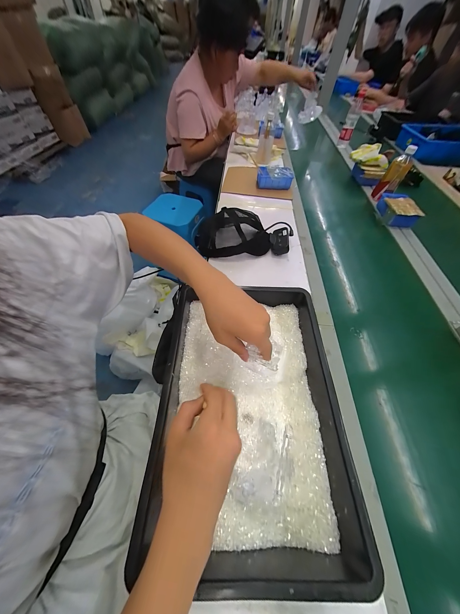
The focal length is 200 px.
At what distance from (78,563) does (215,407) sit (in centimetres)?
32.3

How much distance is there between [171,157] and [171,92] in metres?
0.282

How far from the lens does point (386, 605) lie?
258 millimetres

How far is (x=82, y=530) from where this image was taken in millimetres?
296

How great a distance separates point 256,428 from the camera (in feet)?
1.071

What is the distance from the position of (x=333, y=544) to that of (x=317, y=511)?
0.034 meters

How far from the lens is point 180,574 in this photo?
0.614 feet

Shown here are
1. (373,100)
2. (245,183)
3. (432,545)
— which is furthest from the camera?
(373,100)

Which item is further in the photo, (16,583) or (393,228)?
(393,228)

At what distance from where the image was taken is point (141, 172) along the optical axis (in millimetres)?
1479

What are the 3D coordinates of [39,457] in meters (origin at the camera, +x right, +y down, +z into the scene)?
(-0.206, 0.163, 0.217)

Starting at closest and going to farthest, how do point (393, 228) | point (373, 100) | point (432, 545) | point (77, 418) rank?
point (77, 418) → point (432, 545) → point (393, 228) → point (373, 100)

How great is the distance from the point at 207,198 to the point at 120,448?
144.7 cm

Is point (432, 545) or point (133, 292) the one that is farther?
point (133, 292)

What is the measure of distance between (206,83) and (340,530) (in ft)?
5.548

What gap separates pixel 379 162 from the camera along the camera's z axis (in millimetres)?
888

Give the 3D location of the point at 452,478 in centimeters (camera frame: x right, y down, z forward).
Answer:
(56.2, 43.2, 50.7)

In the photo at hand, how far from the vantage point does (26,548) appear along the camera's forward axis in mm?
200

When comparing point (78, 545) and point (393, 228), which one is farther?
point (393, 228)

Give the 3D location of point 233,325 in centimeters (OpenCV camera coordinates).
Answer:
(0.5, 2.5, 26.5)

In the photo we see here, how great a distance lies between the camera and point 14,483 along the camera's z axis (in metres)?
0.193

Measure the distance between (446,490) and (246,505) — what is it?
58.0cm

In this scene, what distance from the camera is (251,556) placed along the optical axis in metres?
0.258
